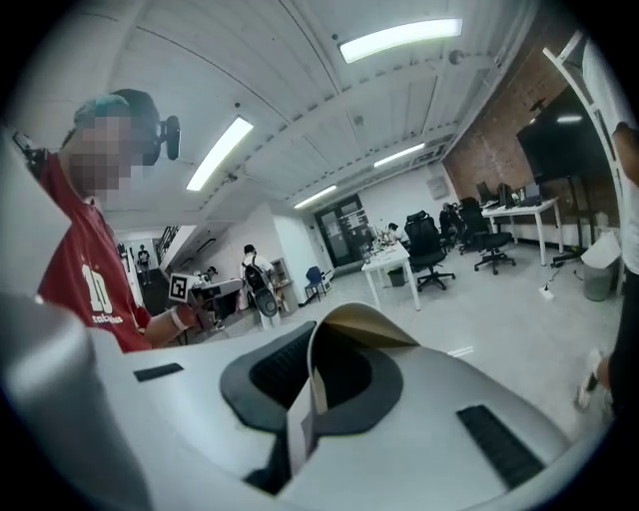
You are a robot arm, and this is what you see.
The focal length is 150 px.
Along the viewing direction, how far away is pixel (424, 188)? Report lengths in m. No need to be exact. approximately 4.0 m
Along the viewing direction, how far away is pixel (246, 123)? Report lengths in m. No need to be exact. approximately 1.1 m
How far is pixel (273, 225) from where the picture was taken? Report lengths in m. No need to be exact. approximately 3.6 m
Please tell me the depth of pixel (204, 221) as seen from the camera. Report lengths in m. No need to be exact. approximately 2.8 m
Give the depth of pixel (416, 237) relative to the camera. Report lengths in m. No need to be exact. approximately 2.3 m
